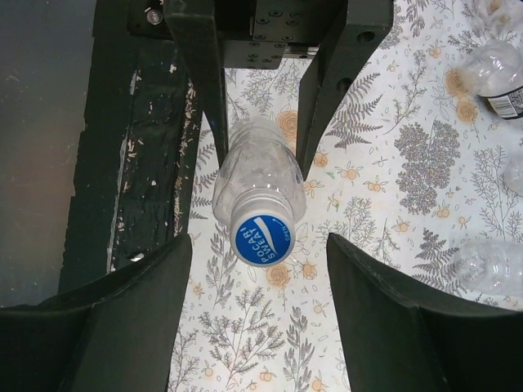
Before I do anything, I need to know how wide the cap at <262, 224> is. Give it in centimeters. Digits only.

2.8

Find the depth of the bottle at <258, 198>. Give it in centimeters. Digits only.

15.1

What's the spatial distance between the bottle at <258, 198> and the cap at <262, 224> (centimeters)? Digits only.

1.6

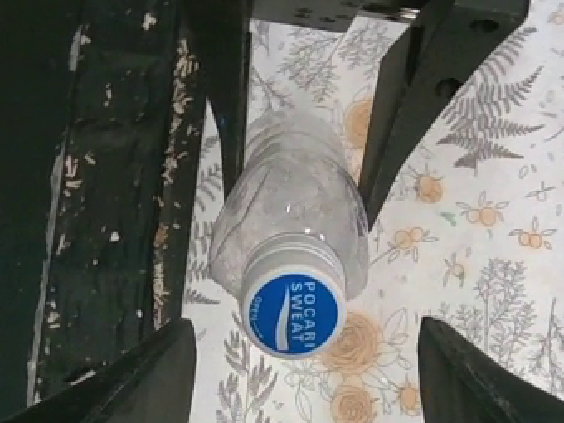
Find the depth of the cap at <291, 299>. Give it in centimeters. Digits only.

17.9

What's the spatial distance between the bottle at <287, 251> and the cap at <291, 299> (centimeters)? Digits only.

1.6

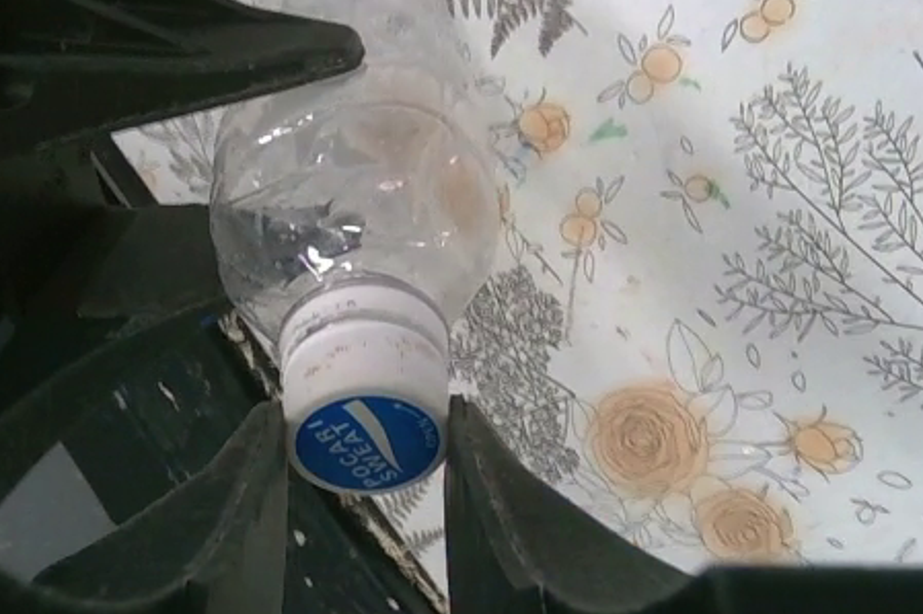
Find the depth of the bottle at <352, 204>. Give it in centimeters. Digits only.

16.0

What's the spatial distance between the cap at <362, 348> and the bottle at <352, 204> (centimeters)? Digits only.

3.9

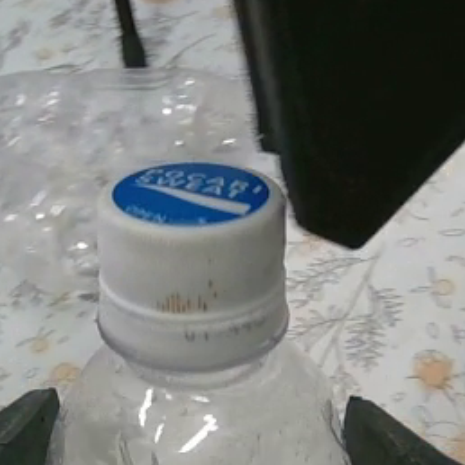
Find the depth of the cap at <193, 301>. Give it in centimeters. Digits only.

10.1

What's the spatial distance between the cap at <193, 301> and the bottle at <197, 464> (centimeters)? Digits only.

2.7

